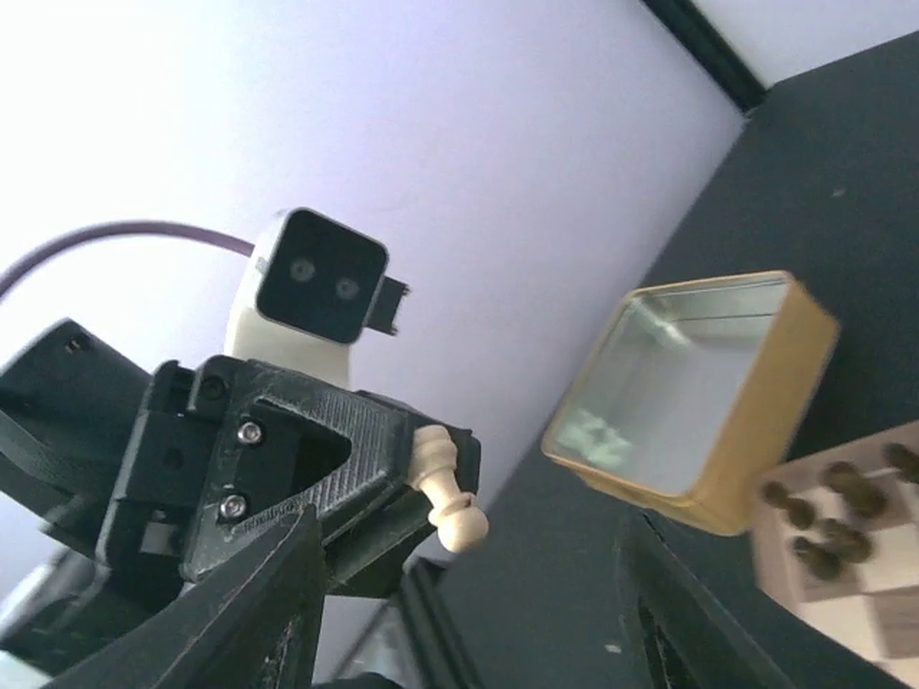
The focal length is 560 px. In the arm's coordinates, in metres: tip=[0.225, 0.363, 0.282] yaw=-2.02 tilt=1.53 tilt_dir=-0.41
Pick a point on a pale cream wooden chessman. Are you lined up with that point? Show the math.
Pale cream wooden chessman: at (461, 523)
Going straight down, the gripper lands: below the image
Offset right in the image ≈ -0.015 m
Offset up in the image ≈ 0.022 m
Image right, in the arm's axes = (cos(yaw), sin(yaw)) = (cos(-2.02), sin(-2.02)) = (-0.434, -0.901)
Image up, in the arm's axes = (-sin(yaw), cos(yaw)) = (0.901, -0.434)
Move = offset right · image right + offset up · image up = -0.015 · (-0.434, -0.901) + 0.022 · (0.901, -0.434) = (0.026, 0.004) m
New position = tip + move = (0.225, 0.363) + (0.026, 0.004) = (0.251, 0.367) m
Distance to move = √(0.026² + 0.004²) = 0.026 m
Lined up (within 0.02 m)? 0.026 ≥ 0.02, so no
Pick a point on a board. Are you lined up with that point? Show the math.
Board: at (866, 609)
Going straight down, the gripper lands: below the image
Offset right in the image ≈ 0.000 m
Offset up in the image ≈ 0.106 m
Image right, in the arm's axes = (cos(yaw), sin(yaw)) = (cos(-2.02), sin(-2.02)) = (-0.434, -0.901)
Image up, in the arm's axes = (-sin(yaw), cos(yaw)) = (0.901, -0.434)
Move = offset right · image right + offset up · image up = 0.000 · (-0.434, -0.901) + 0.106 · (0.901, -0.434) = (0.096, -0.046) m
New position = tip + move = (0.225, 0.363) + (0.096, -0.046) = (0.321, 0.317) m
Distance to move = √(0.096² + (-0.046)²) = 0.106 m
Lined up (within 0.02 m)? 0.106 ≥ 0.02, so no
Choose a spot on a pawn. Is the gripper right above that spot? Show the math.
Pawn: at (799, 510)
Going straight down, the gripper lands: below the image
Offset right in the image ≈ 0.004 m
Offset up in the image ≈ 0.158 m
Image right, in the arm's axes = (cos(yaw), sin(yaw)) = (cos(-2.02), sin(-2.02)) = (-0.434, -0.901)
Image up, in the arm's axes = (-sin(yaw), cos(yaw)) = (0.901, -0.434)
Move = offset right · image right + offset up · image up = 0.004 · (-0.434, -0.901) + 0.158 · (0.901, -0.434) = (0.141, -0.072) m
New position = tip + move = (0.225, 0.363) + (0.141, -0.072) = (0.366, 0.291) m
Distance to move = √(0.141² + (-0.072)²) = 0.158 m
Lined up (within 0.02 m)? 0.158 ≥ 0.02, so no
